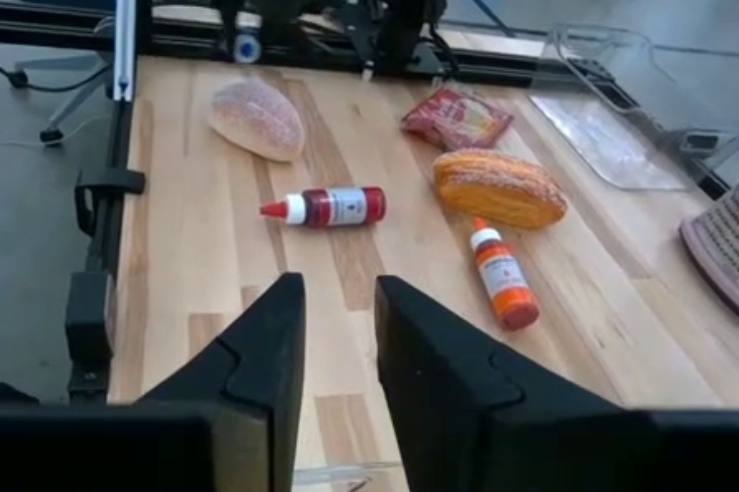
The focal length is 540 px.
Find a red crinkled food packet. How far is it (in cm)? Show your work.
Pixel: (453, 120)
Endpoints: (421, 103), (495, 140)
Size in pixels = sqrt((495 - 421)^2 + (140 - 103)^2) = 83 px
True size: about 10.4 cm
Depth = focal length * true size / size in pixels = 540 * 10.4 / 83 = 67.7 cm
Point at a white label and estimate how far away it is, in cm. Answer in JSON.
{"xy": [347, 196], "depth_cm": 50.5}
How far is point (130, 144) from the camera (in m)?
0.56
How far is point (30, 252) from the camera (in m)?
1.47
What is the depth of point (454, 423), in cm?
6.7
